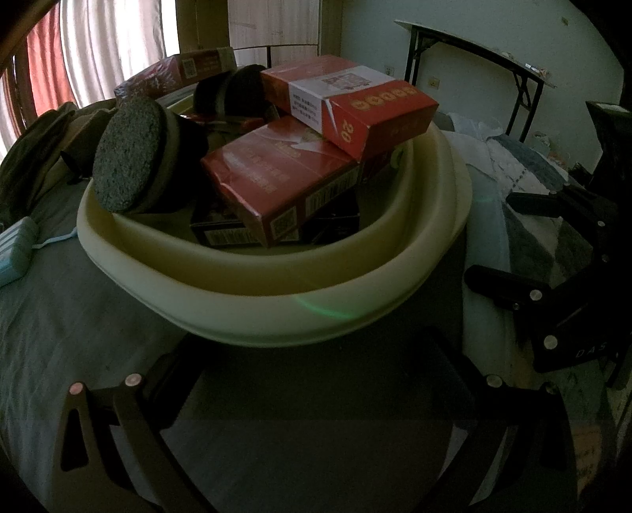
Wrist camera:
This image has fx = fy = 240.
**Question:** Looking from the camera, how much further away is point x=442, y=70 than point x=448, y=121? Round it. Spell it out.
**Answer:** Ninety-nine centimetres

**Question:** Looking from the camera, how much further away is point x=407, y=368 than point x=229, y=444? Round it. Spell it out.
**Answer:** Three centimetres

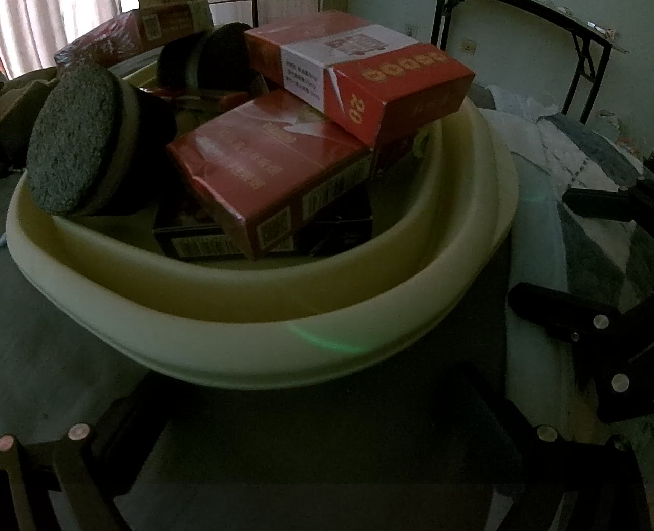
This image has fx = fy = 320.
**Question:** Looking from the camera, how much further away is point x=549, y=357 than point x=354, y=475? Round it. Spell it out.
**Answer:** Three centimetres

